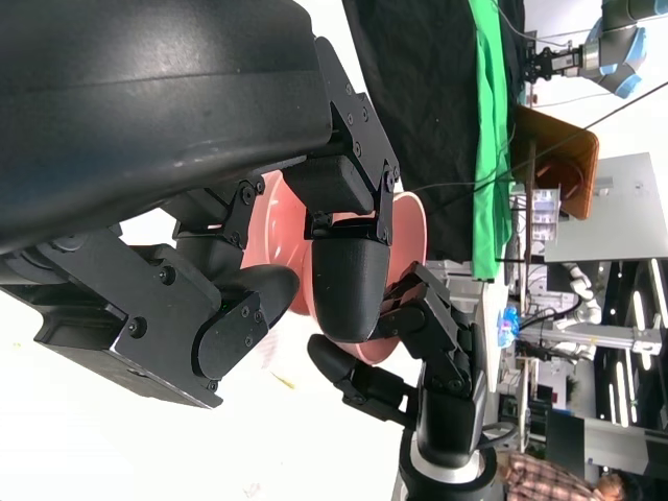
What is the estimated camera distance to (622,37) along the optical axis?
1016mm

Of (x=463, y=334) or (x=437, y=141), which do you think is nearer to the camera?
(x=463, y=334)

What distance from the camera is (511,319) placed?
141.6 centimetres

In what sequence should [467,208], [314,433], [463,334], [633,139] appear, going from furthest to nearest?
1. [633,139]
2. [467,208]
3. [314,433]
4. [463,334]

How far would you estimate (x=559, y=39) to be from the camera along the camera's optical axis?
1.684 meters

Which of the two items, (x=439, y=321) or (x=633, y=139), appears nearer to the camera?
(x=439, y=321)

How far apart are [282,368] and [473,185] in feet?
2.357

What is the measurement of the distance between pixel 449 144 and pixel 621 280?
2804 mm

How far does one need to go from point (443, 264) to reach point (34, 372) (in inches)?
41.56

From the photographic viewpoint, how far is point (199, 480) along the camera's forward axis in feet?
0.973

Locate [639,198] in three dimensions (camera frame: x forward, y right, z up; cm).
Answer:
(136.6, 99.9, 17.3)

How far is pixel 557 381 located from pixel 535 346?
3.843 ft

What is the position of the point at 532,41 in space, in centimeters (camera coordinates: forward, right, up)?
(126.8, 59.7, 64.9)

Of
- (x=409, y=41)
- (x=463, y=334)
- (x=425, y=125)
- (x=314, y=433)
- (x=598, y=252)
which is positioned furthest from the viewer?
(x=598, y=252)

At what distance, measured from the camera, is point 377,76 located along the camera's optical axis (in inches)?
33.30

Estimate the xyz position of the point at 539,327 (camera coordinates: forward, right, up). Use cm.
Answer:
(242.9, 117.6, -45.2)

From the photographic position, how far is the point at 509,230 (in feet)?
3.887

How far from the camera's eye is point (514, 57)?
1.087 m

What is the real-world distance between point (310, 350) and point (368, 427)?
1.270 ft

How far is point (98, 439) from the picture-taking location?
0.742ft

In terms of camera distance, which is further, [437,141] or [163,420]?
[437,141]

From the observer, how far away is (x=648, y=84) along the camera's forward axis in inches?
66.75

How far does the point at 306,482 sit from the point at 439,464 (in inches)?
9.24
